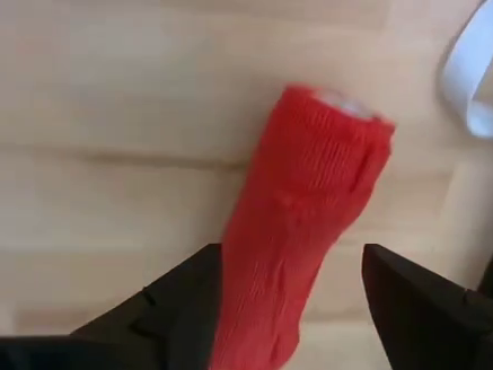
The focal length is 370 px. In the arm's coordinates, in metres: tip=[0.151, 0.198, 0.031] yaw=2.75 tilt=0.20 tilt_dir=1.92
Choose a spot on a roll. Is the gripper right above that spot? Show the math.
Roll: pixel (302, 214)
Where the gripper would land: (288, 222)
Error right in the picture ~ 0.006 m
Error up in the picture ~ 0.002 m
Picture right, in the arm's axes = (cos(yaw), sin(yaw)) = (cos(2.75), sin(2.75)) = (-0.924, 0.382)
Picture up, in the arm's axes = (-sin(yaw), cos(yaw)) = (-0.382, -0.924)
Move = error right * picture right + error up * picture up = 0.006 * (-0.924, 0.382) + 0.002 * (-0.382, -0.924) = (-0.006, 0.000) m
Target = tip + move = (0.151, 0.198) + (-0.006, 0.000) = (0.145, 0.198) m
Length of the move = sqrt((-0.006)**2 + 0.000**2) = 0.006 m
Lined up (within 0.02 m)? 0.006 < 0.02, so yes
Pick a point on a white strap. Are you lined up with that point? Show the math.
White strap: pixel (483, 68)
Where the gripper would land: (288, 222)
Error right in the picture ~ 0.080 m
Error up in the picture ~ 0.046 m
Picture right, in the arm's axes = (cos(yaw), sin(yaw)) = (cos(2.75), sin(2.75)) = (-0.924, 0.382)
Picture up, in the arm's axes = (-sin(yaw), cos(yaw)) = (-0.382, -0.924)
Move = error right * picture right + error up * picture up = 0.080 * (-0.924, 0.382) + 0.046 * (-0.382, -0.924) = (-0.091, -0.012) m
Target = tip + move = (0.151, 0.198) + (-0.091, -0.012) = (0.060, 0.186) m
Length of the move = sqrt((-0.091)**2 + (-0.012)**2) = 0.092 m
Lined up (within 0.02 m)? 0.092 >= 0.02, so no
